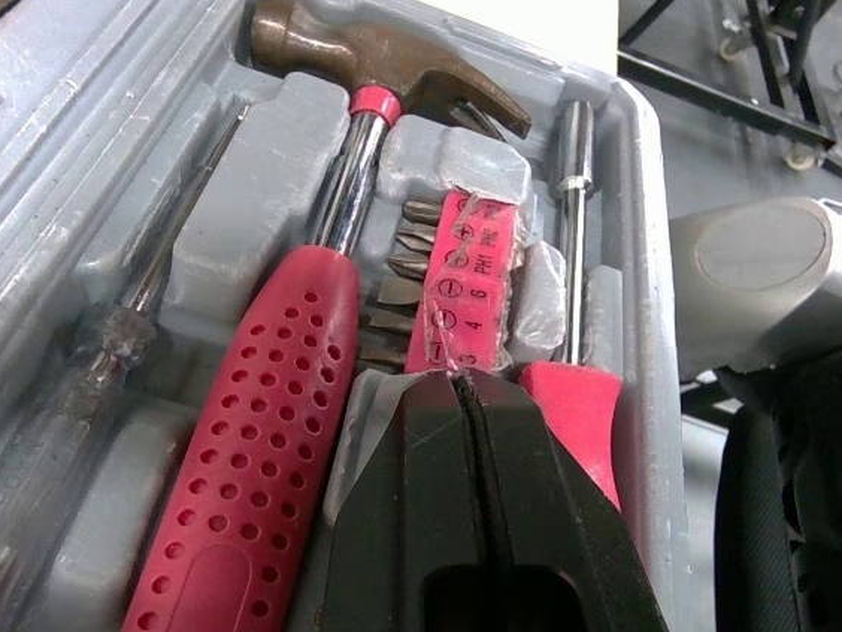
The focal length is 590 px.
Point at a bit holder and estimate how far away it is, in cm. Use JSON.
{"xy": [468, 280], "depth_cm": 12.5}
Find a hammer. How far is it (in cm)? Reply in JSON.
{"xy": [273, 393], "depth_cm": 10.2}
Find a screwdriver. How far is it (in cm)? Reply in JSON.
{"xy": [118, 332], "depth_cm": 9.6}
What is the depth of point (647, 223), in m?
0.145
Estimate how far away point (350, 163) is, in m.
0.136
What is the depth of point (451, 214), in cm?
13.4
